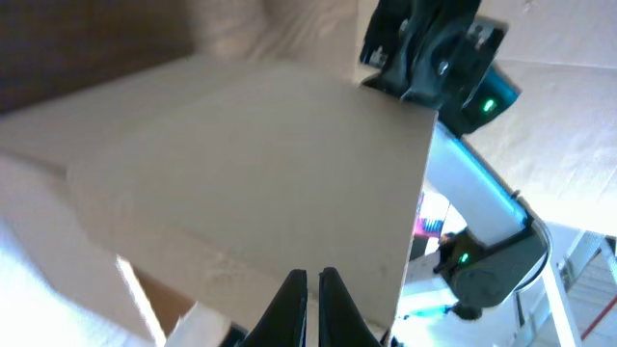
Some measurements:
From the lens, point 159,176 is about 5.6 in away.
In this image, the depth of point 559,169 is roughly 31.4 in.
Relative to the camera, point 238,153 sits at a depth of 6.4 in.
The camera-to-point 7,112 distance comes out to 7.2 in.
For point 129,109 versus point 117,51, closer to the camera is point 129,109.
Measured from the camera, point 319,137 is 7.4 in away.
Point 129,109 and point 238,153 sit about 3.3 in from each other.
